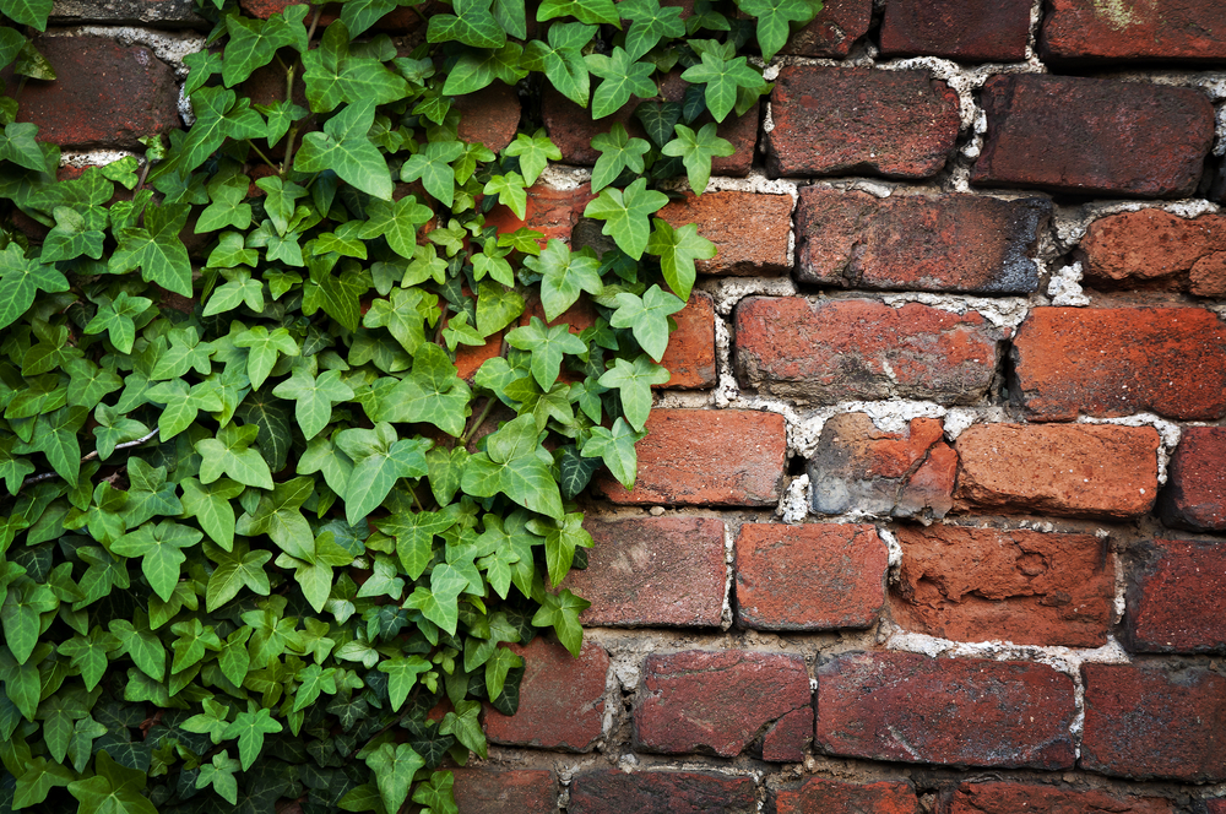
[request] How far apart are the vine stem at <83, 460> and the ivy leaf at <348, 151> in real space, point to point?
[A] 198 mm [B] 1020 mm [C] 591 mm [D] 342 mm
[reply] D
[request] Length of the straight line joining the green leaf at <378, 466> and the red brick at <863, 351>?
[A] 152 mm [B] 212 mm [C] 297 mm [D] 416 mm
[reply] D
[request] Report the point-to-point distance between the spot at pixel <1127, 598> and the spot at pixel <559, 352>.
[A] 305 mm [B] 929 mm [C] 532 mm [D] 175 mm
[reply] C
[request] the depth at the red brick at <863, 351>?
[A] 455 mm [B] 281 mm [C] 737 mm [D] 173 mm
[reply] C
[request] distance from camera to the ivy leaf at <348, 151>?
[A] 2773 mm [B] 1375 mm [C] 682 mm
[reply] C
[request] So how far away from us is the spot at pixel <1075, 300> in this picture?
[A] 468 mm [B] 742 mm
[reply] B
